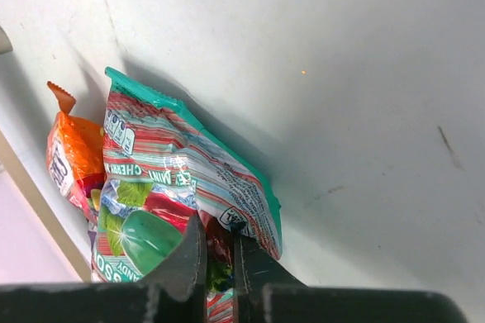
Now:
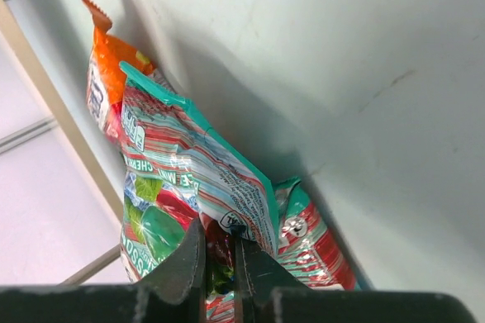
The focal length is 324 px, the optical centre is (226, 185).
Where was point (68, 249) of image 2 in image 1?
hidden
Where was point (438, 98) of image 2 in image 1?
[365, 207]
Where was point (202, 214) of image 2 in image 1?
moved
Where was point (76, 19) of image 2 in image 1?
[34, 83]
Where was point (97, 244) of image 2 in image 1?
hidden
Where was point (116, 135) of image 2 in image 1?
[80, 206]
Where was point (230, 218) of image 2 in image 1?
moved
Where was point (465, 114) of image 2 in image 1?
[386, 221]
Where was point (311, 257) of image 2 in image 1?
out of view
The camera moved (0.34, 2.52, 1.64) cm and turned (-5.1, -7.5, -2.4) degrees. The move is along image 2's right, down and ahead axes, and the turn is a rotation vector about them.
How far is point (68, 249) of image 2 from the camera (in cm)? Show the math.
Same point in image 1: hidden, so can't triangulate
Estimated depth ~ 90.2 cm
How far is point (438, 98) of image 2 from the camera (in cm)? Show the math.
Same point in image 1: (365, 207)
Lens distortion: small
With the camera's turn undone = (365, 207) rotated by (5.1, 7.5, 2.4) degrees = (417, 186)
Disparity in y = 186 - 98 = 88 px
Pixels from centre = 186 - 185 = 1 px
Depth = (focal length * move down - pixels from centre * move ahead) / disparity = (324 * 2.52 - 1 * 1.64) / 88 = (816.48 - 1.64) / 88 = 814.84 / 88 = 9.3 cm
